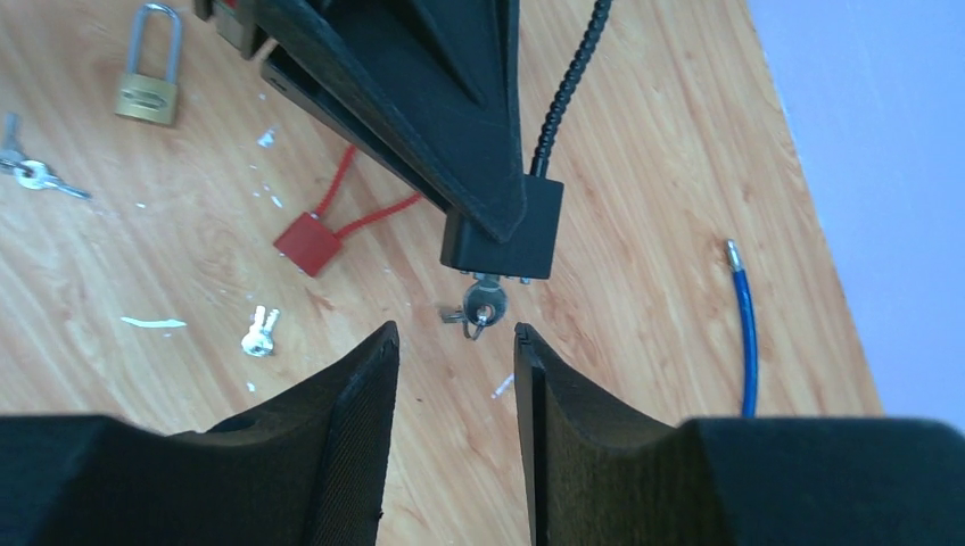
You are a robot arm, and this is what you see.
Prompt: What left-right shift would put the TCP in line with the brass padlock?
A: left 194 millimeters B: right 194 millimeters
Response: A: left 194 millimeters

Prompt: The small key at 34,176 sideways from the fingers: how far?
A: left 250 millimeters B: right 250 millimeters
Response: A: left 250 millimeters

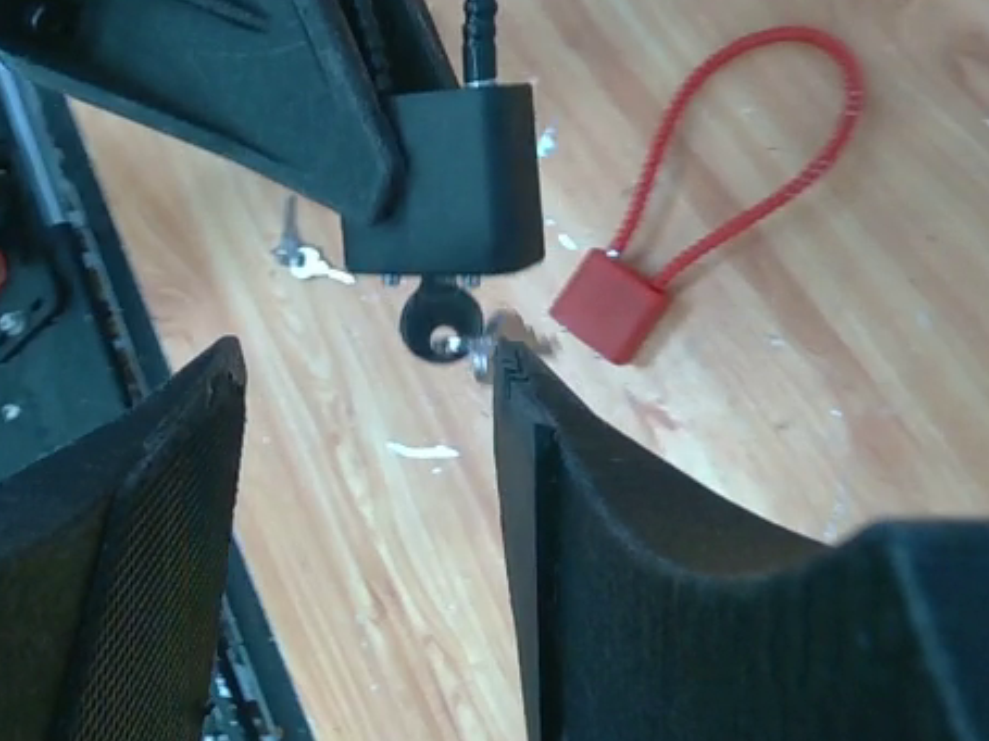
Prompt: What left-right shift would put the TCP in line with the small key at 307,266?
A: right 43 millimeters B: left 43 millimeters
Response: B: left 43 millimeters

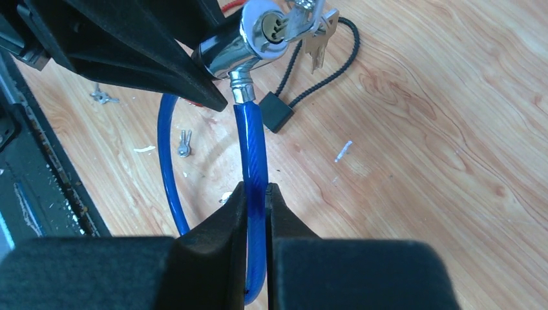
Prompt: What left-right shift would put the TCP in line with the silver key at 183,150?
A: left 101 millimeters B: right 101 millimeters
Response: A: left 101 millimeters

